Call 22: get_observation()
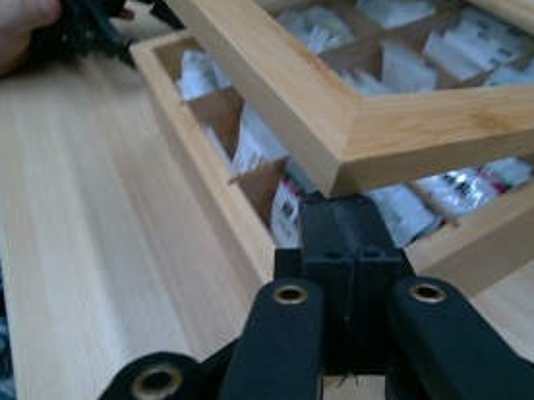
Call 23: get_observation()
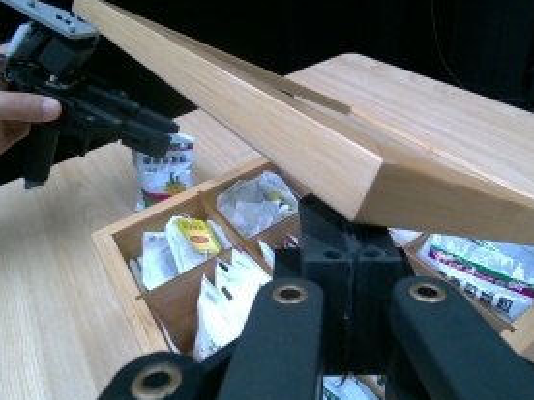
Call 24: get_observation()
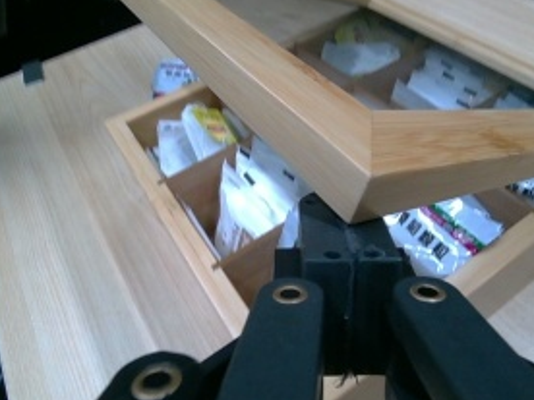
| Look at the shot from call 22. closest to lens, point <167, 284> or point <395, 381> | Point <395, 381> |
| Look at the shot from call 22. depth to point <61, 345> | 23.2cm |
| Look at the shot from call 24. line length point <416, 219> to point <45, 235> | 27.6cm |
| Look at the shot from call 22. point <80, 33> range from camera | 34.1cm |
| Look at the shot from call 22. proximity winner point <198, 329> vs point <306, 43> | Point <198, 329> |
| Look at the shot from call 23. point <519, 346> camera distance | 18.4cm |
